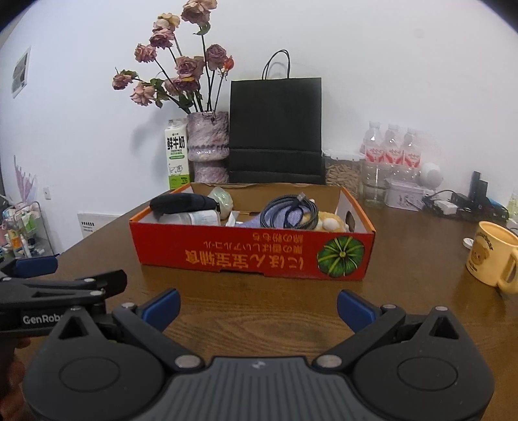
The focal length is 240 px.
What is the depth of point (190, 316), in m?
0.241
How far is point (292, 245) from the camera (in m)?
0.279
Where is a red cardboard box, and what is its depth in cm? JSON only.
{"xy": [253, 256], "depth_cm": 29.3}
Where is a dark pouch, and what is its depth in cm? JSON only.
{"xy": [183, 204], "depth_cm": 33.7}
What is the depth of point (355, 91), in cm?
57.9
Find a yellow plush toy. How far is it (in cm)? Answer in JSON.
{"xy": [330, 224], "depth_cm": 34.4}
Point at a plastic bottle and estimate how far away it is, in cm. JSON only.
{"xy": [194, 218], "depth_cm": 35.0}
